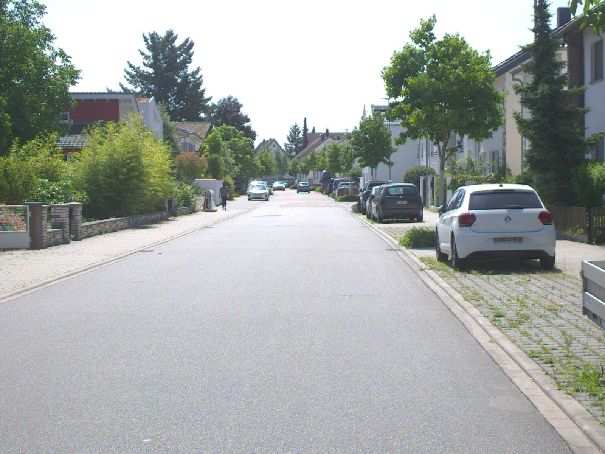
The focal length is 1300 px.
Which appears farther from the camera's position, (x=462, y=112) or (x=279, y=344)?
(x=462, y=112)

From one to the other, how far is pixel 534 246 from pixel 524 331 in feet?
27.1

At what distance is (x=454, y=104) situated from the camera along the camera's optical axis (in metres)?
31.2

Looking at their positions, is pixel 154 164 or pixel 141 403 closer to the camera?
pixel 141 403

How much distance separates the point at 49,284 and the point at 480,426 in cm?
1238

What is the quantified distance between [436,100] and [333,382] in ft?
68.3

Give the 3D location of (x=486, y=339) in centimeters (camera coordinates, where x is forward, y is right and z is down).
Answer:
(1290, 183, 111)

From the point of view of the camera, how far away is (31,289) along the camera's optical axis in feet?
61.2

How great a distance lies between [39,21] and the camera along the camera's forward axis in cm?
5154

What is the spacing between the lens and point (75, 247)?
1150 inches

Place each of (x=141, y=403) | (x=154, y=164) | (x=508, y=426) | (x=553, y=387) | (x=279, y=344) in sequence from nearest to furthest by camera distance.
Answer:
(x=508, y=426) < (x=141, y=403) < (x=553, y=387) < (x=279, y=344) < (x=154, y=164)

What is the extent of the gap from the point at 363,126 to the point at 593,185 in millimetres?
37035

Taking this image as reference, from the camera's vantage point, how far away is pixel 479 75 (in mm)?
29830

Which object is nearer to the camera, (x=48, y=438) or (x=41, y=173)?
(x=48, y=438)

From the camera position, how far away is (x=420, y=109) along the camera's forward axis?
30.5 meters

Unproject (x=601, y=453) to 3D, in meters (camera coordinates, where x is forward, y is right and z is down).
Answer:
(7.64, 1.76, 1.33)

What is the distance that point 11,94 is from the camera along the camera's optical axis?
43.2 metres

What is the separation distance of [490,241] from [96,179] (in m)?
25.4

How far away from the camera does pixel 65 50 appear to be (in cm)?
5119

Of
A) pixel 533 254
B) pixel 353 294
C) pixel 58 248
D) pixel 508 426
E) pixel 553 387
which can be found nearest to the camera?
pixel 508 426

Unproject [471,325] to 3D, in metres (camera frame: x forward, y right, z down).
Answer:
(14.02, 1.83, 1.06)

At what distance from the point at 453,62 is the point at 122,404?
22.8m

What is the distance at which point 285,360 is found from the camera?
36.8ft
